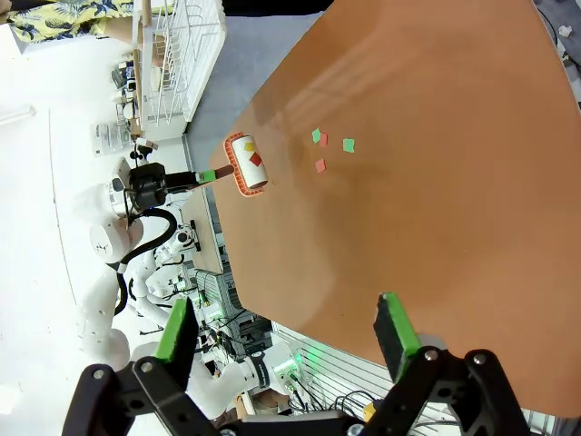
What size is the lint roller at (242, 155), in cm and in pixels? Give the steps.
True size ≈ 13.6 cm
Edge pixels: (235, 133), (256, 193)
Size in pixels = √((256 - 235)² + (193 - 133)²) = 64 px
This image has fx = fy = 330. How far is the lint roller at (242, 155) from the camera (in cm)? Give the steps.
Depth = focal length · true size / size in pixels = 330 · 13.6 / 64 = 70.1 cm
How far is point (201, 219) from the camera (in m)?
2.435
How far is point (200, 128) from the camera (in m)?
4.648
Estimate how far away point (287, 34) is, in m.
2.128
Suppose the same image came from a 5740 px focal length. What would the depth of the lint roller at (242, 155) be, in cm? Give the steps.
Depth = focal length · true size / size in pixels = 5740 · 13.6 / 64 = 1219.8 cm
